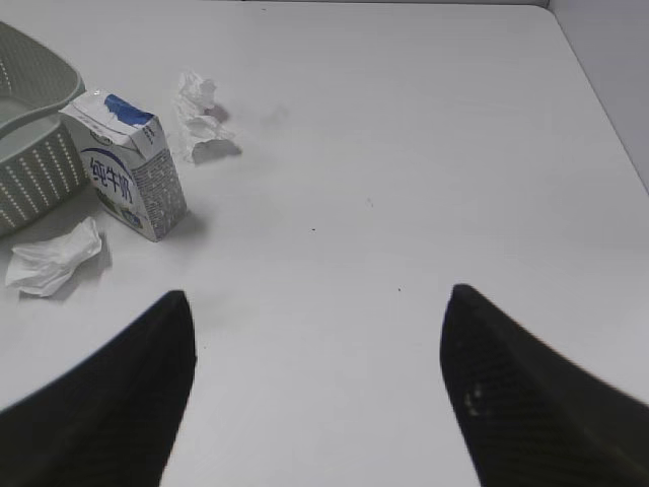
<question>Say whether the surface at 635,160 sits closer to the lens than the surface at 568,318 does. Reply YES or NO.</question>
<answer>NO</answer>
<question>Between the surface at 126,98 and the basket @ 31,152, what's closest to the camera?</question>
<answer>basket @ 31,152</answer>
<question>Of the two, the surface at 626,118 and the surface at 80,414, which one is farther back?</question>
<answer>surface at 626,118</answer>
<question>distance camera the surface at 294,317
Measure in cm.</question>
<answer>36.5</answer>
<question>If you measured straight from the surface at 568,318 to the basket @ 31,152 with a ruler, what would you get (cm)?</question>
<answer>41.2</answer>
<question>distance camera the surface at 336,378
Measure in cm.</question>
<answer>33.4</answer>
